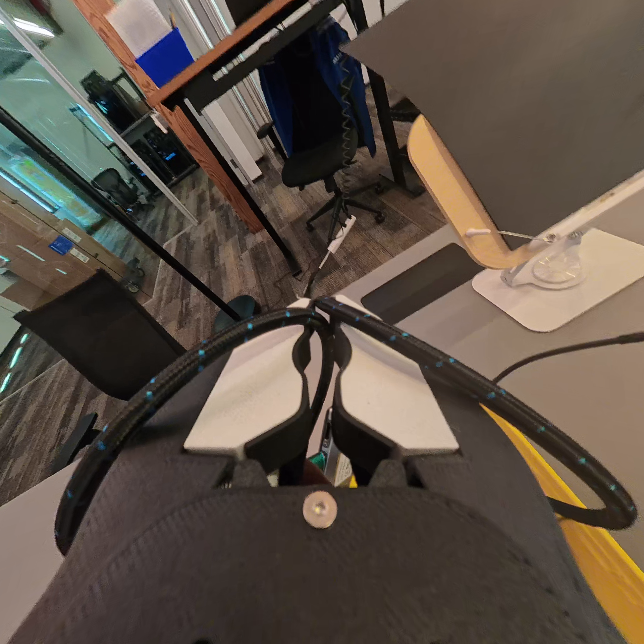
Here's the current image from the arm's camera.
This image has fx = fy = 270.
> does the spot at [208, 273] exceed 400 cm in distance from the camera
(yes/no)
no
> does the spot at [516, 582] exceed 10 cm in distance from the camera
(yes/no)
no
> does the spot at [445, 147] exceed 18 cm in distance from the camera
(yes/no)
yes
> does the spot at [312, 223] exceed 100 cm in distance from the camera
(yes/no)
yes
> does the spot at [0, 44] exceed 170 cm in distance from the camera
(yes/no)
yes
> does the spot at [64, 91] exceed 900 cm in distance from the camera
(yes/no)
no
